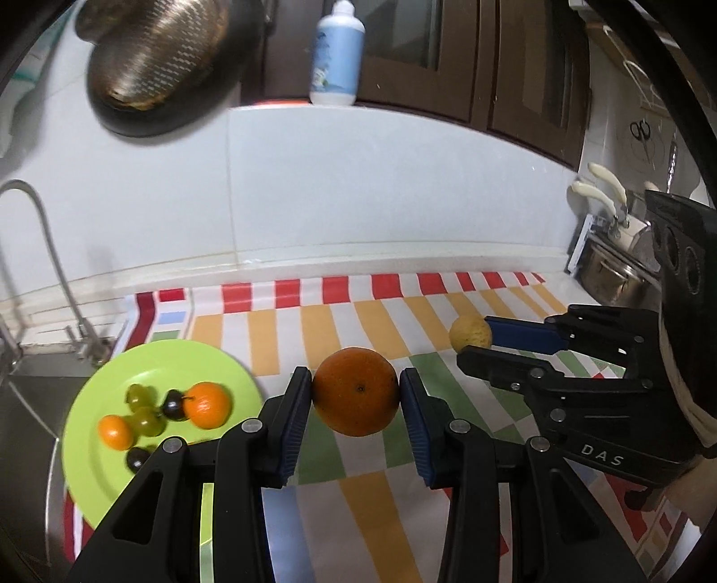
### Tell me the distance from the viewpoint to the point at (212, 467).
A) 3cm
B) 13cm
C) 6cm
C

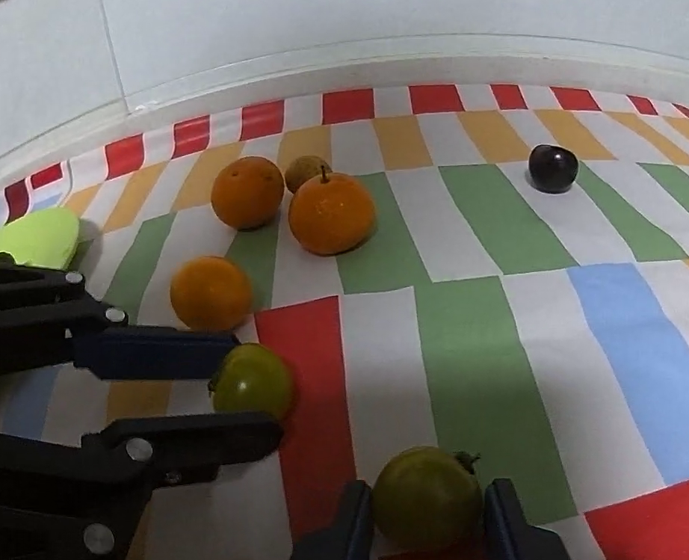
### Tell me the distance from the viewpoint to the point at (509, 490).
A) 10cm
B) 4cm
A

